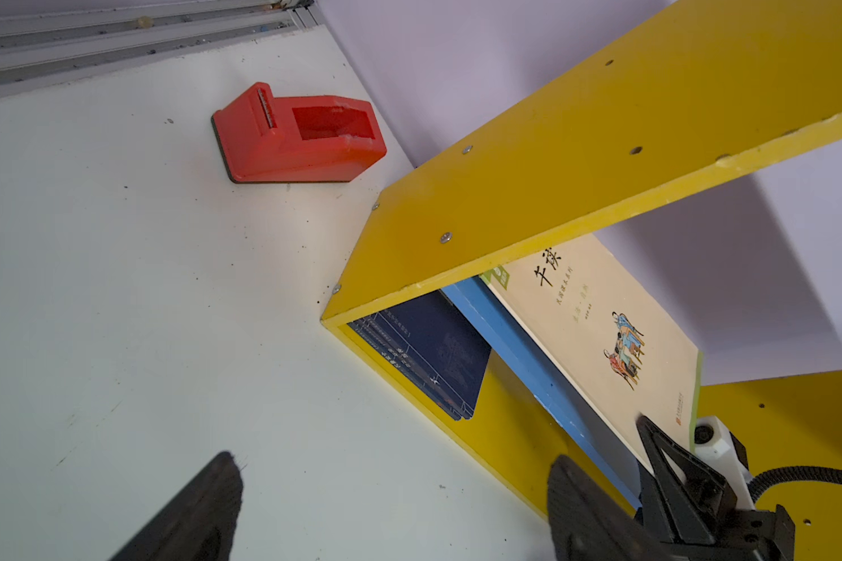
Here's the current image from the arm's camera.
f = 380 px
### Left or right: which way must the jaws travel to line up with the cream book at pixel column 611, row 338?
Right, judging by the image.

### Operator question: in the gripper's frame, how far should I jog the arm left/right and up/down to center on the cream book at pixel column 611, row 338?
It's 20.6 centimetres right and 14.1 centimetres down.

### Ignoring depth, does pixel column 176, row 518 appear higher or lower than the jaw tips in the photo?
In the photo, pixel column 176, row 518 appears lower than the jaw tips.

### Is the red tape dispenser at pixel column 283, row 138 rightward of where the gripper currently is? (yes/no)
no

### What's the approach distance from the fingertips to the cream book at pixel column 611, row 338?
About 22.3 centimetres.

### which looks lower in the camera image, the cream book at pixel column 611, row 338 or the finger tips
In the camera image, the finger tips appear lower than the cream book at pixel column 611, row 338.

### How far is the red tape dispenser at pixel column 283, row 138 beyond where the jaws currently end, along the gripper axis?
Close to 25.8 centimetres.

